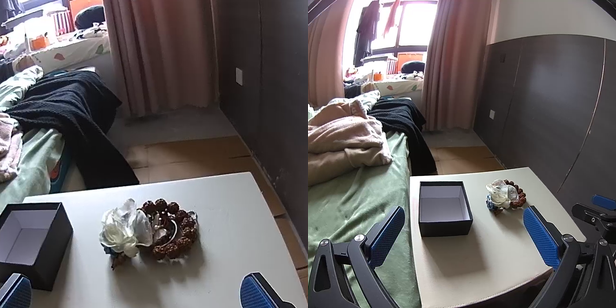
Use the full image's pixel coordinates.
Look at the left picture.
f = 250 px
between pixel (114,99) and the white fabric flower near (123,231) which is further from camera pixel (114,99)
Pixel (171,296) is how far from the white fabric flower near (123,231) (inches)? approx. 3.9 inches
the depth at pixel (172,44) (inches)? approx. 60.9 inches
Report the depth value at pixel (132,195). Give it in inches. approx. 16.7 inches
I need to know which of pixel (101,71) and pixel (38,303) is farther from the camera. pixel (101,71)
